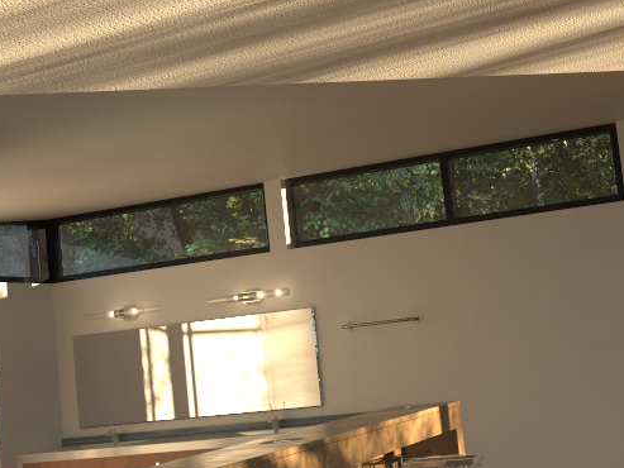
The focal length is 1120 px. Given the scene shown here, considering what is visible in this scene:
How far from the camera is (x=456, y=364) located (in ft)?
23.6

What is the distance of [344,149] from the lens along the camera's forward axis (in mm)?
6125

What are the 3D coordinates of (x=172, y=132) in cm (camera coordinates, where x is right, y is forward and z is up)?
(-52, 423, 38)

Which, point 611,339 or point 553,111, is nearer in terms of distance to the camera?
point 553,111

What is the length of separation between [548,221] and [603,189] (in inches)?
15.7

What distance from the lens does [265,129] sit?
4.58m

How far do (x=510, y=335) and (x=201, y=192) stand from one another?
8.15ft

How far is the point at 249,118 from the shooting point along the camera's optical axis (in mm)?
4136

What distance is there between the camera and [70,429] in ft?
27.5

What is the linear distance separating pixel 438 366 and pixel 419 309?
391 millimetres

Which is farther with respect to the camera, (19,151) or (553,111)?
(553,111)

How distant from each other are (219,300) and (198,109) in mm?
4190

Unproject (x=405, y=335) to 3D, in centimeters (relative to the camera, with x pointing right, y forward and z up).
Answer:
(62, 735, -67)

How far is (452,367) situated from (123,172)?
8.84 ft

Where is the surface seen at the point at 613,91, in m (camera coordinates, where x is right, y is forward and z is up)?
(1.37, 5.01, 0.65)

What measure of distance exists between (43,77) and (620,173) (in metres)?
4.80

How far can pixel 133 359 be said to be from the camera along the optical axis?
8.16 m

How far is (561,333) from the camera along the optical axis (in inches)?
273

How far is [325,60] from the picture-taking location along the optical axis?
10.8ft

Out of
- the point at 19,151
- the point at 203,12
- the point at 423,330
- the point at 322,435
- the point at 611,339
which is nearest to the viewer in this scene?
the point at 203,12

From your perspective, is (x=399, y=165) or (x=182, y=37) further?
(x=399, y=165)

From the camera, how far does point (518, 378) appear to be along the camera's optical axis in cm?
702

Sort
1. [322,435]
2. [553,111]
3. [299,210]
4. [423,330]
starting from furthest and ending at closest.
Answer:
1. [299,210]
2. [423,330]
3. [553,111]
4. [322,435]
